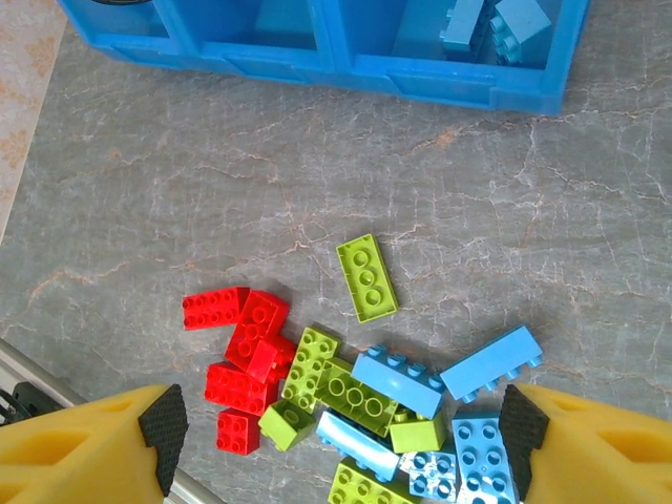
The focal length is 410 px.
Picture a shutter sliding up over the image from the bottom. Which gets covered first: the light blue brick at pixel (372, 452) or the green brick at pixel (364, 270)?
=> The light blue brick.
Once the picture is rotated 180 degrees, which would have the smaller top-origin y pixel value, the light blue brick at pixel (372, 452) or the green brick at pixel (364, 270)?
=> The light blue brick.
